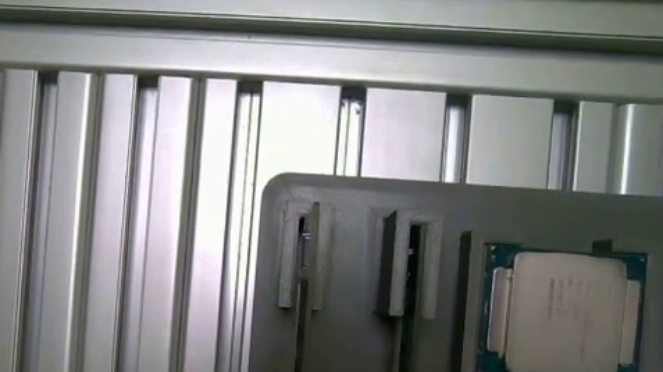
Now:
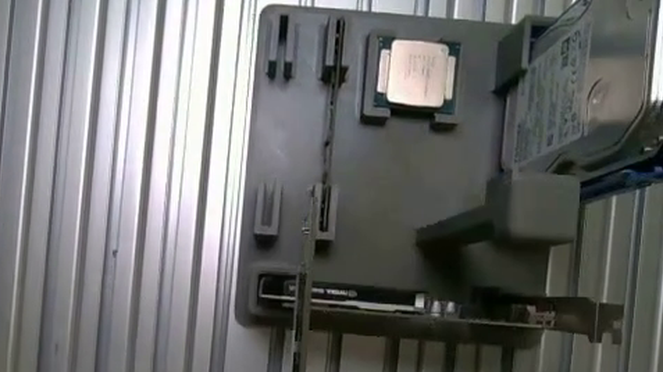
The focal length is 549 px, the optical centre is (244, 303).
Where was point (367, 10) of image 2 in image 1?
[461, 179]
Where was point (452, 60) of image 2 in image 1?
[633, 289]
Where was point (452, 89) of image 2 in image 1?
[633, 346]
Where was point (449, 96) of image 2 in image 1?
[628, 360]
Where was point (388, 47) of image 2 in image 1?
[506, 265]
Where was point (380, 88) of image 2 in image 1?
[490, 342]
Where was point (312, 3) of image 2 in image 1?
[357, 163]
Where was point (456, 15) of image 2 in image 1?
[627, 184]
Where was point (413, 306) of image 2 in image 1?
out of view
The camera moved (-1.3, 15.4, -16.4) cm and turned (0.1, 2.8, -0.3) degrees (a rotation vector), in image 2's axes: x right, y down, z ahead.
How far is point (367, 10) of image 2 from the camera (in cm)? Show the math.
Match in image 1: (461, 179)
Lens distortion: small
Without the rotation = (461, 179) rotated by (-0.1, -2.8, 0.3) degrees = (431, 183)
Disparity in y = 183 - 10 = 173 px
Pixels from centre = 183 - 303 = -120 px
Depth = (focal length * move down - pixels from centre * move ahead) / disparity = (549 * 15.4 - (-120) * (-16.4)) / 173 = (8454.6 - 1968) / 173 = 6486.6 / 173 = 37.5 cm
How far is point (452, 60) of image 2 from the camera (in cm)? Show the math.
Match in image 1: (633, 289)
Lens distortion: small
Without the rotation = (633, 289) rotated by (-0.1, -2.8, 0.3) degrees = (594, 292)
Disparity in y = 292 - 60 = 232 px
Pixels from centre = 292 - 303 = -11 px
Depth = (focal length * move down - pixels from centre * move ahead) / disparity = (549 * 15.4 - (-11) * (-16.4)) / 232 = (8454.6 - 180.4) / 232 = 8274.2 / 232 = 35.7 cm
